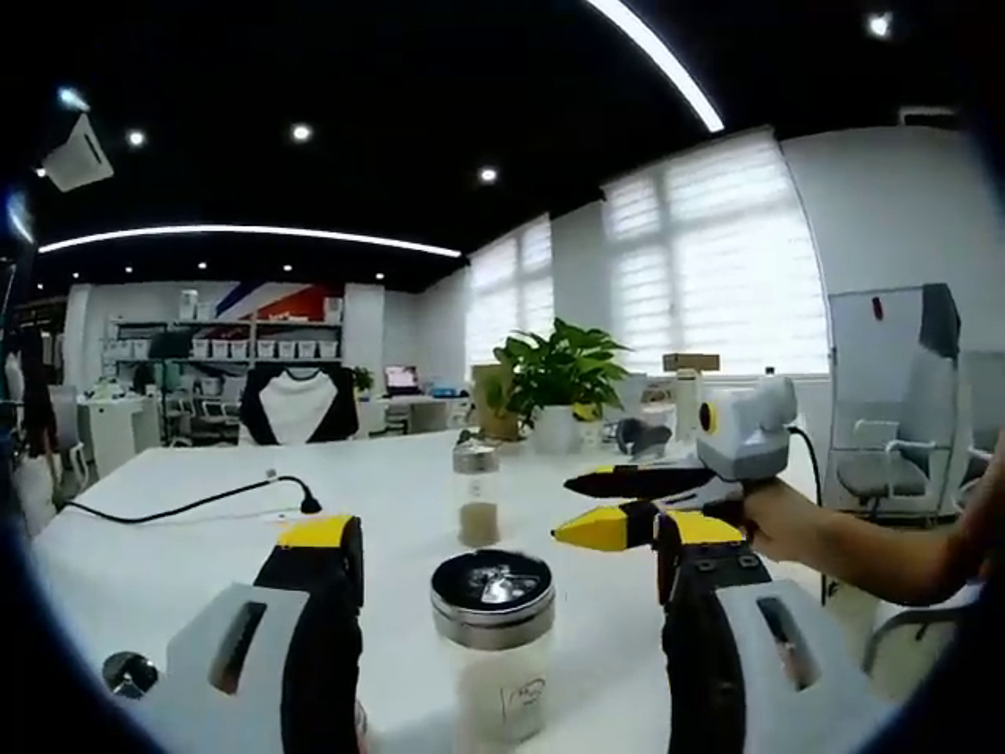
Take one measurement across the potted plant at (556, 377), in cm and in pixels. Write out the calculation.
Real span ~ 31.6 cm
Edges: (520, 417), (601, 330)
Span in pixels = sqrt((601 - 520)**2 + (417 - 330)**2) = 119 px
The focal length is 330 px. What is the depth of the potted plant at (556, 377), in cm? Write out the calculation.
Depth = focal length * real span / span in pixels = 330 * 31.6 / 119 = 87.6 cm
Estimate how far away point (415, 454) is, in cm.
85.6
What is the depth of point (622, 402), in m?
1.268
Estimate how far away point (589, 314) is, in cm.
277.7
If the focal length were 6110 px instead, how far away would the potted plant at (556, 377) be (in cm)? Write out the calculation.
Depth = focal length * real span / span in pixels = 6110 * 31.6 / 119 = 1622.5 cm
